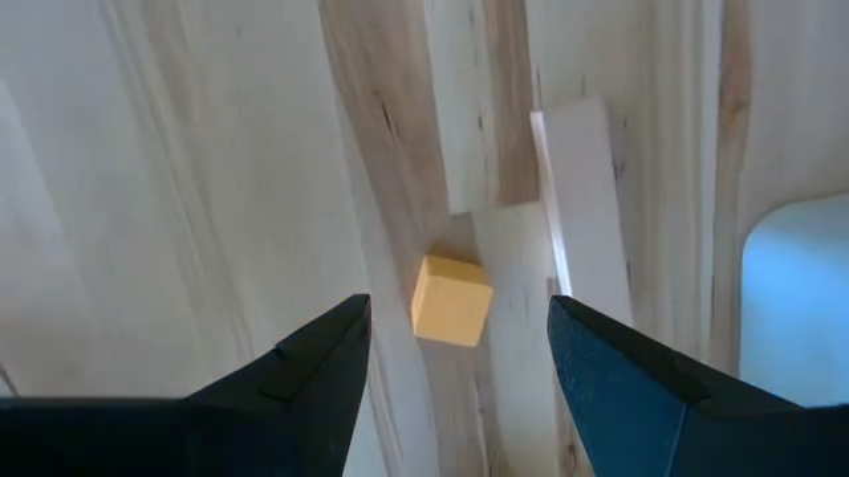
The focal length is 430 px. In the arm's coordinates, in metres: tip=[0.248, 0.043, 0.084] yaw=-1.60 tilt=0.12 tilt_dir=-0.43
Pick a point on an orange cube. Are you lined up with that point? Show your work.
Orange cube: at (450, 300)
Going straight down, the gripper lands at: (439, 230)
Error right in the image ≈ 0.004 m
Error up in the image ≈ -0.025 m
Image right, in the arm's axes = (cos(yaw), sin(yaw)) = (cos(-1.60), sin(-1.60)) = (-0.029, -1.000)
Image up, in the arm's axes = (-sin(yaw), cos(yaw)) = (1.000, -0.029)
Move = error right × image right + error up × image up = 0.004 × (-0.029, -1.000) + (-0.025) × (1.000, -0.029) = (-0.025, -0.003) m
New position = tip + move = (0.248, 0.043) + (-0.025, -0.003) = (0.223, 0.040) m
Length of the move = √((-0.025)² + (-0.003)²) = 0.025 m
Lined up (within 0.02 m)? 0.025 ≥ 0.02, so no
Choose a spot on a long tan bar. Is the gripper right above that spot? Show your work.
Long tan bar: at (585, 199)
Going straight down, the gripper lands at: (439, 230)
Error right in the image ≈ 0.070 m
Error up in the image ≈ 0.016 m
Image right, in the arm's axes = (cos(yaw), sin(yaw)) = (cos(-1.60), sin(-1.60)) = (-0.029, -1.000)
Image up, in the arm's axes = (-sin(yaw), cos(yaw)) = (1.000, -0.029)
Move = error right × image right + error up × image up = 0.070 × (-0.029, -1.000) + 0.016 × (1.000, -0.029) = (0.014, -0.070) m
New position = tip + move = (0.248, 0.043) + (0.014, -0.070) = (0.262, -0.027) m
Length of the move = √(0.014² + (-0.070)²) = 0.071 m
Lined up (within 0.02 m)? 0.071 ≥ 0.02, so no
